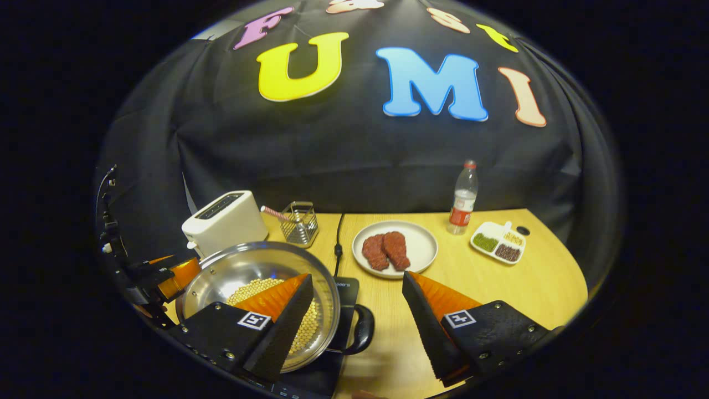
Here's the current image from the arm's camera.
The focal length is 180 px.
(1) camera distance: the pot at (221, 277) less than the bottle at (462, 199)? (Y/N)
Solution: Y.
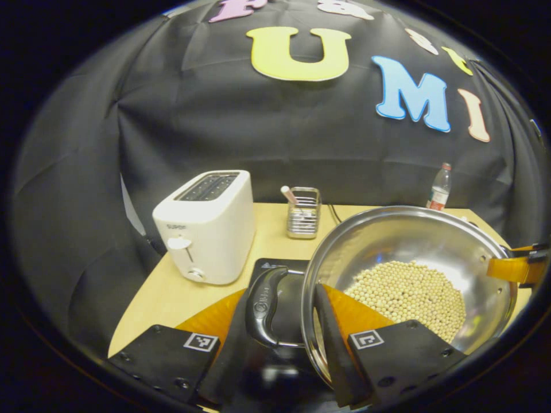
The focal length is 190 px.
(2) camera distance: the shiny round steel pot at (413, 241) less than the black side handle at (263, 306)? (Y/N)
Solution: N.
